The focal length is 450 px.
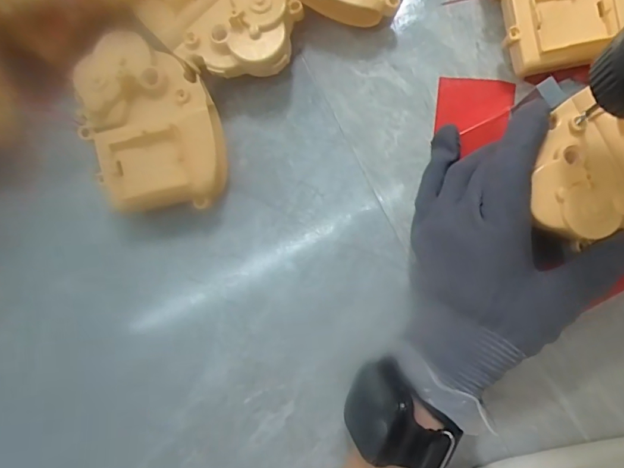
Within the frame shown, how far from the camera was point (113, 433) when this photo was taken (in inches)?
11.53

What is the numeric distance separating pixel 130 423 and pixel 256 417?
0.255 feet

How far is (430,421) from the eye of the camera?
22.0cm

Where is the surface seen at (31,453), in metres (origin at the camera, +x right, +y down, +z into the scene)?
(-0.177, 0.140, 0.308)

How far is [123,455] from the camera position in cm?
28.9

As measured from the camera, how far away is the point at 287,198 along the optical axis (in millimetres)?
286

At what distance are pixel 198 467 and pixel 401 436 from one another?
0.14 metres

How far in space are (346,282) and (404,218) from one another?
0.176 ft

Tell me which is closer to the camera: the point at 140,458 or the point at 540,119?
the point at 540,119

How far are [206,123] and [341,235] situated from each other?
102 mm

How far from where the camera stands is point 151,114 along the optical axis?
26.4 centimetres

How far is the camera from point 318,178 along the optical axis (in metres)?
0.28

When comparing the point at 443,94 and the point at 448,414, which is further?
the point at 443,94

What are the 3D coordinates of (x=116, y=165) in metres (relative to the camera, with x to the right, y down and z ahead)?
(-0.109, -0.039, 0.267)

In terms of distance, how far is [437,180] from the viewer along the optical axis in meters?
0.26

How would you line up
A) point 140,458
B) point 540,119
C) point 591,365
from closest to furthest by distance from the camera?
point 540,119 < point 591,365 < point 140,458

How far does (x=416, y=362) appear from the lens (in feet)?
0.74

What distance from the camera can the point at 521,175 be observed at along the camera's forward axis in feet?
0.68

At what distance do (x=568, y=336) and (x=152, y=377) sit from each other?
0.26m

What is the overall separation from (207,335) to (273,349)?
4.1 centimetres

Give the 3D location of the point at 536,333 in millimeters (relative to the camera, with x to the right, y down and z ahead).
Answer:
(110, 49, 213)

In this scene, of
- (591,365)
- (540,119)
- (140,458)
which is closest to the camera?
(540,119)

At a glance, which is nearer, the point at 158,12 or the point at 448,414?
the point at 448,414
